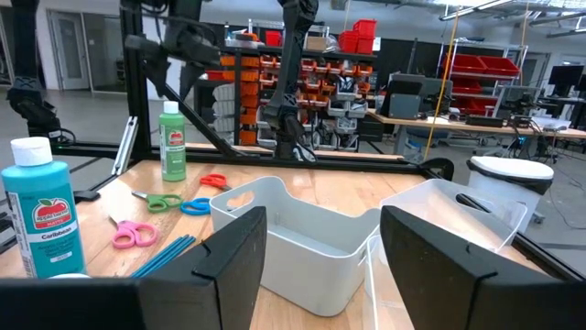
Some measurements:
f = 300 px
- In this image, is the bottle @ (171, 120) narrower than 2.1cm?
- no
